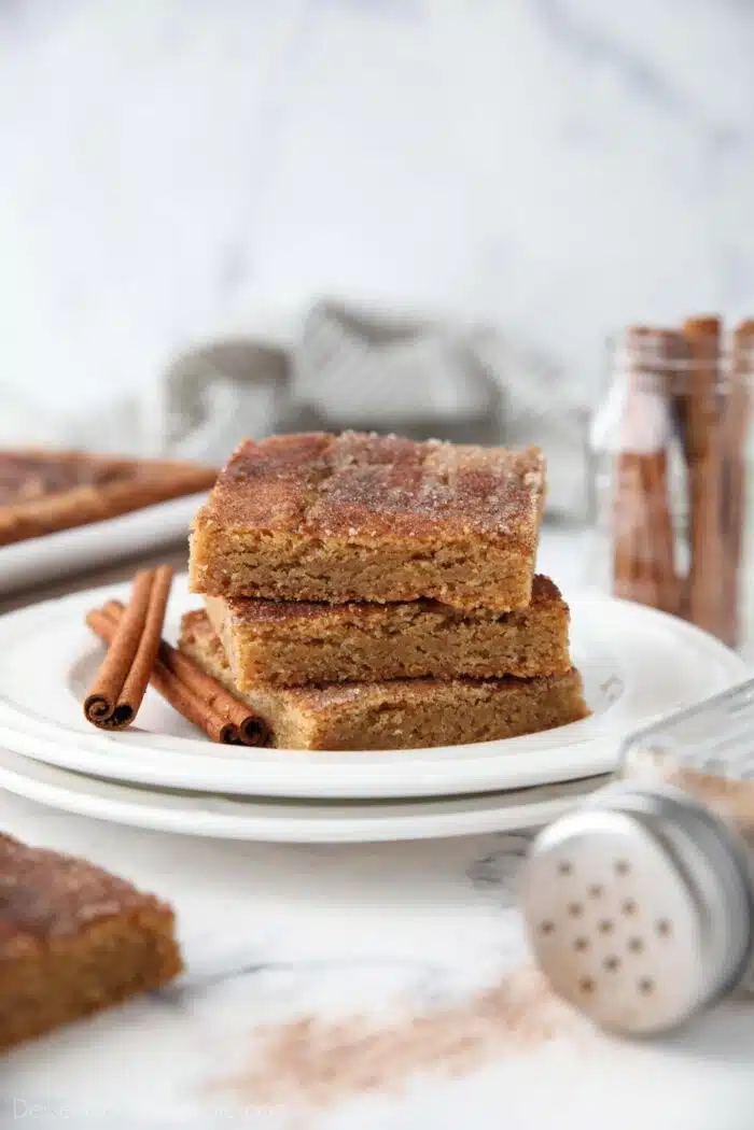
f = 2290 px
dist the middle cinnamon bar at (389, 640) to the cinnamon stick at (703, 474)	13.9 centimeters
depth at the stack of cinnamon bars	44.5 centimeters
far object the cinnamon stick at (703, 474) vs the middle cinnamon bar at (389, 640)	the cinnamon stick
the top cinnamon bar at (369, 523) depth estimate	44.5 centimeters
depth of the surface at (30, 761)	42.5 centimeters
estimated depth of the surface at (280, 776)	39.8 centimeters
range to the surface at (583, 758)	40.6 centimeters
